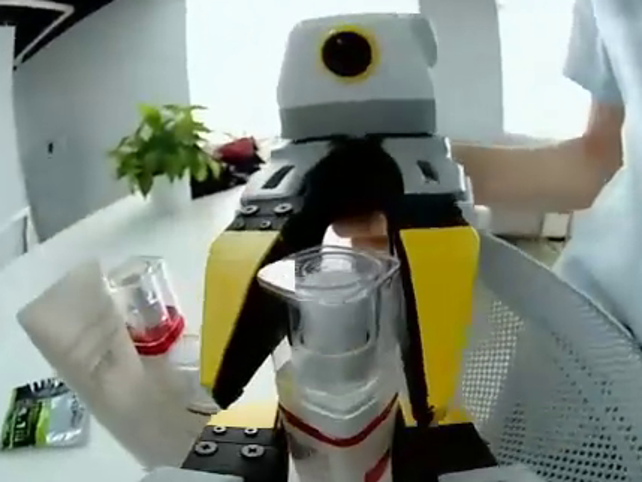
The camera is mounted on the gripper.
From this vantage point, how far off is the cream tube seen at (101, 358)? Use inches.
4.6 in.

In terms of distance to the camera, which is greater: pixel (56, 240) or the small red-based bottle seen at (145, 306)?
Pixel (56, 240).

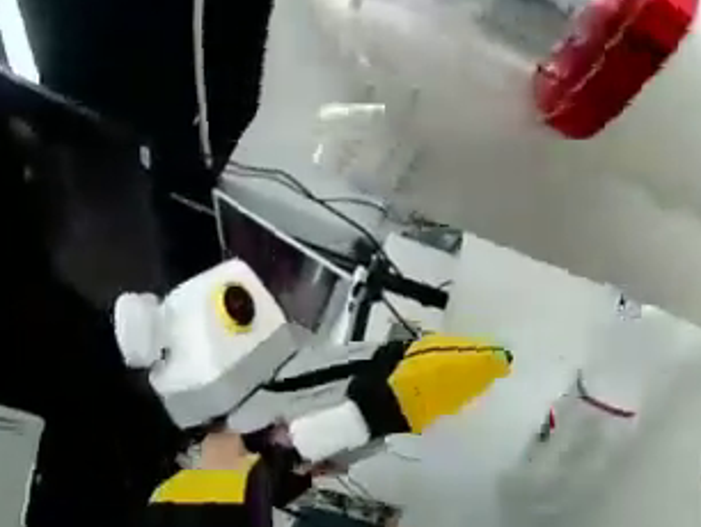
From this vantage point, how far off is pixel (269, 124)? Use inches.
5.0 in.

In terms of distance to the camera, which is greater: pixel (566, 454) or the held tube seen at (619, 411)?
Pixel (566, 454).

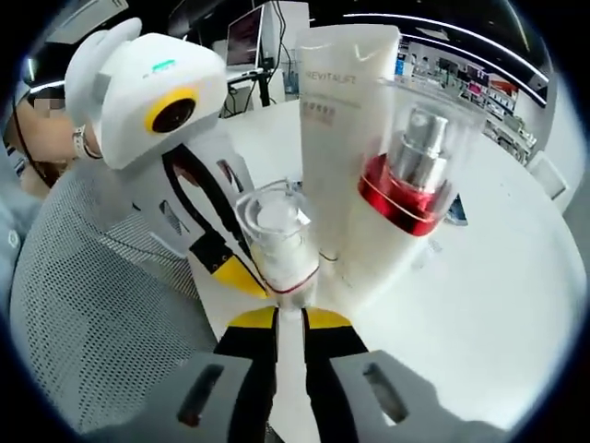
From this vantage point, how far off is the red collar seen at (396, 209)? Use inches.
2.4 in.

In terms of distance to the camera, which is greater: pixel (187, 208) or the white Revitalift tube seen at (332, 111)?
Pixel (187, 208).

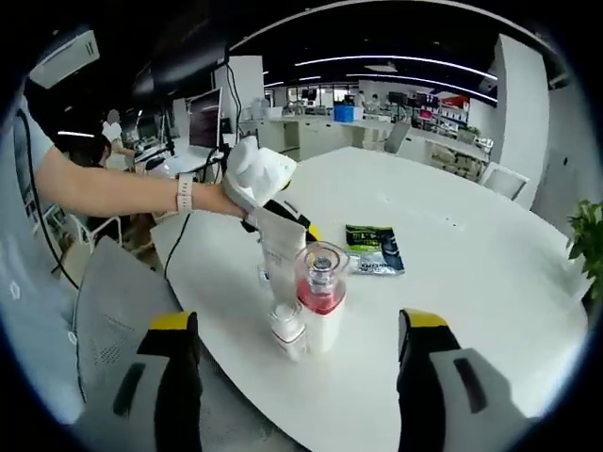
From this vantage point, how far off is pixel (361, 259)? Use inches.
14.5 in.

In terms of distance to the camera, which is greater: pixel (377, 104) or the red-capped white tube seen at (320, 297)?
Pixel (377, 104).

